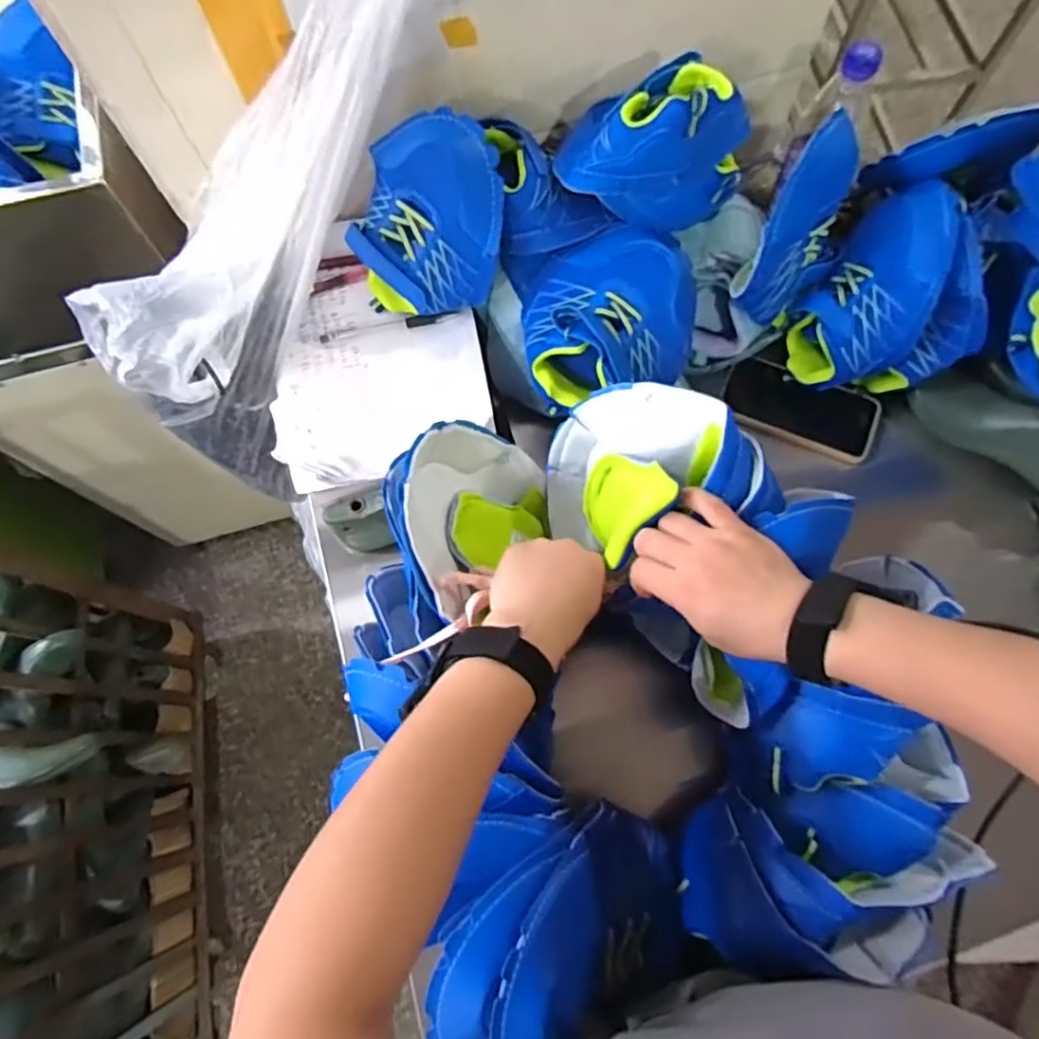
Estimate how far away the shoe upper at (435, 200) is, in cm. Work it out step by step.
Opposite edges: (428, 111), (427, 317)
Real size ≈ 18.4 cm
Size in the image = √((428 - 427)² + (317 - 111)²) = 206 px
Focal length ≈ 630 px
Depth = focal length · real size / size in the image = 630 · 18.4 / 206 = 56.3 cm
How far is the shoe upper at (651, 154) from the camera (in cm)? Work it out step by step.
Opposite edges: (568, 190), (738, 89)
Real size ≈ 17.2 cm
Size in the image = √((738 - 568)² + (190 - 89)²) = 198 px
Depth = focal length · real size / size in the image = 630 · 17.2 / 198 = 54.7 cm
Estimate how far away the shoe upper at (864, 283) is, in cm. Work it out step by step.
Opposite edges: (949, 186), (808, 386)
Real size ≈ 23.7 cm
Size in the image = √((949 - 808)² + (386 - 186)²) = 245 px
Depth = focal length · real size / size in the image = 630 · 23.7 / 245 = 60.9 cm
